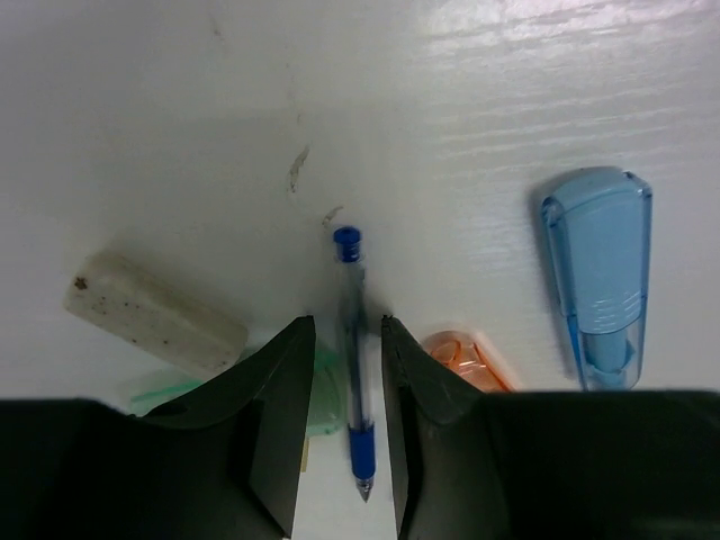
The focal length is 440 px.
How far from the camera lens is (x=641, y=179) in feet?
0.395

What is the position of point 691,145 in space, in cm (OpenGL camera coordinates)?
(8.7, 3.3, -11.6)

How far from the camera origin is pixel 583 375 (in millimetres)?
151

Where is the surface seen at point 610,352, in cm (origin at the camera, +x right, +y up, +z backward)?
(7.9, -2.6, -14.0)

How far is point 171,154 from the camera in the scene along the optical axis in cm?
11.7

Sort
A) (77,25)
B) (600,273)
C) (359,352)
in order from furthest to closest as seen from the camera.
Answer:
1. (359,352)
2. (600,273)
3. (77,25)

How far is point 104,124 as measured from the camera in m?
0.113

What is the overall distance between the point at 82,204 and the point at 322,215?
68 mm

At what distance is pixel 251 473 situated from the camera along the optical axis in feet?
0.218

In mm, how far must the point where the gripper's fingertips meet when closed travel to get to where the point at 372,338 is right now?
11

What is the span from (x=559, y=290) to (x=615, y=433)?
0.358ft

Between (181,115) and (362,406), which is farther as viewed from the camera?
(362,406)

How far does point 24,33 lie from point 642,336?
0.623 ft

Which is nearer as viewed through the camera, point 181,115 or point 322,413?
point 181,115

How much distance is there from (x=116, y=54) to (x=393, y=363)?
0.098 meters

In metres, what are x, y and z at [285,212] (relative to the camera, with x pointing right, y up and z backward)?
(-0.023, 0.017, -0.126)

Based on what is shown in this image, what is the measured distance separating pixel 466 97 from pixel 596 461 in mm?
97

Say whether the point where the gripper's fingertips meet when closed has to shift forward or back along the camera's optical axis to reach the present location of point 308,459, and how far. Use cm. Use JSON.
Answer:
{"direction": "forward", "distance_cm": 3.9}

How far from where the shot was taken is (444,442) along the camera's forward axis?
0.147 feet

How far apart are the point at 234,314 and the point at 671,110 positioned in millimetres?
137

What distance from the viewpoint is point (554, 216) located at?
0.118m

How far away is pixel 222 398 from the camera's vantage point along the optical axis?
78mm

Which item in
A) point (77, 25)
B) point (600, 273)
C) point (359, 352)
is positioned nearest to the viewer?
point (77, 25)

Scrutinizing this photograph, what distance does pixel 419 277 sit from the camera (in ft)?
0.453

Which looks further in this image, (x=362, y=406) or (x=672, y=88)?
(x=362, y=406)

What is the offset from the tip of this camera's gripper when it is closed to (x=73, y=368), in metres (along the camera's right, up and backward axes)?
(-0.099, -0.017, -0.010)

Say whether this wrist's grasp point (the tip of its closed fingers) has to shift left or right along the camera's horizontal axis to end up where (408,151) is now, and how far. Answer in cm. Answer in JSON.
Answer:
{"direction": "right", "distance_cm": 1.9}
